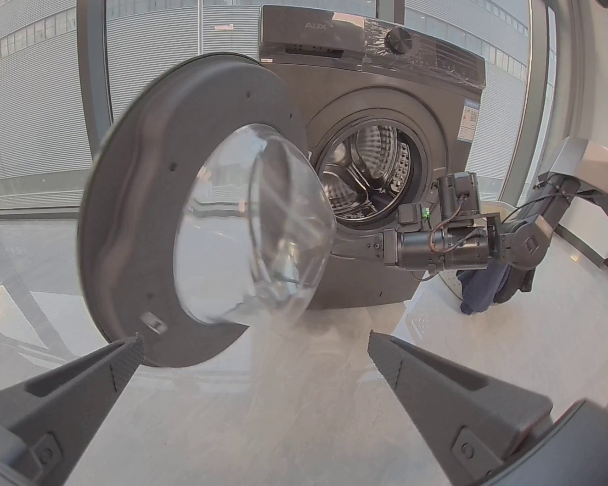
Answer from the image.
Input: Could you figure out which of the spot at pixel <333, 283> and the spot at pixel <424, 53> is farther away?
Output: spot at pixel <333, 283>
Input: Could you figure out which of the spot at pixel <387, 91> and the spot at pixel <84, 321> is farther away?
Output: spot at pixel <84, 321>
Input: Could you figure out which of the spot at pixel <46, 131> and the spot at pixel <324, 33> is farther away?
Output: spot at pixel <46, 131>
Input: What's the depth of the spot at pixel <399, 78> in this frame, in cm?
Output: 45.0
